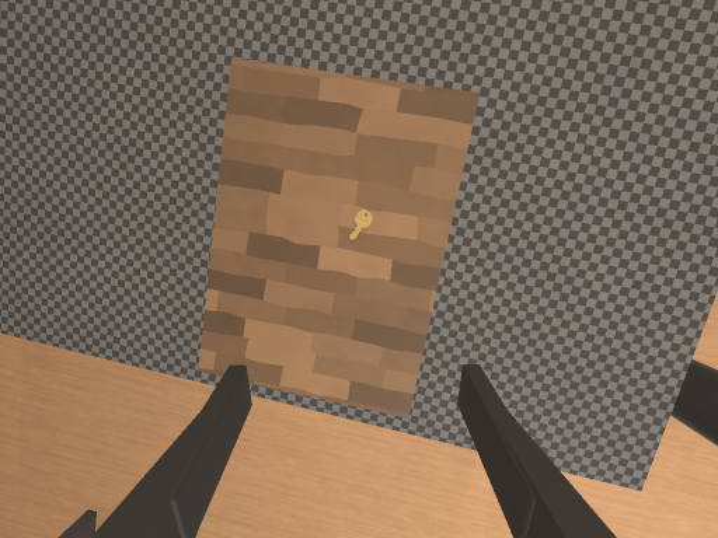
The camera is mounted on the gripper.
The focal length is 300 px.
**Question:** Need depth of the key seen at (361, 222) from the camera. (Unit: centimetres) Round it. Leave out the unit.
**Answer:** 35

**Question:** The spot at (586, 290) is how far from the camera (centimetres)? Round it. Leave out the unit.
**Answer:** 33

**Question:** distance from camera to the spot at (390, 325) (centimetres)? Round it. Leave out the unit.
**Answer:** 36

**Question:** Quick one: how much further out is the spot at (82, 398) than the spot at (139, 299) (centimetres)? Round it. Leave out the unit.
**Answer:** 77

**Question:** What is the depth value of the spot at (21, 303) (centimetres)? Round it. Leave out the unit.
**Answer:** 41

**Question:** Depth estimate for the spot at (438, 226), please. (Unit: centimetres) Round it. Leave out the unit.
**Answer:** 34

